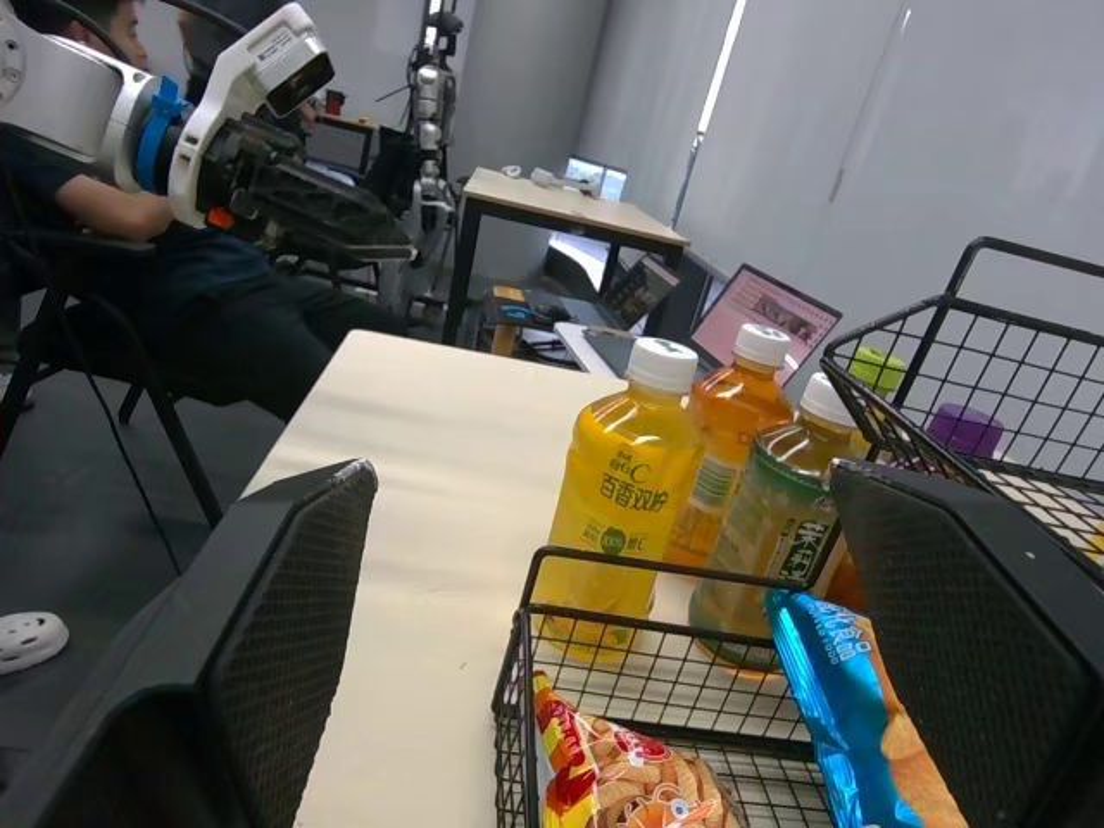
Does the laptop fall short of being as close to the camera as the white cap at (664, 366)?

yes

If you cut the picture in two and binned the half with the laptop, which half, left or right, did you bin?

right

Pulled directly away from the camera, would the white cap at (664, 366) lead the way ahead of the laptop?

no

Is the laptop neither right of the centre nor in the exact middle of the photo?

no

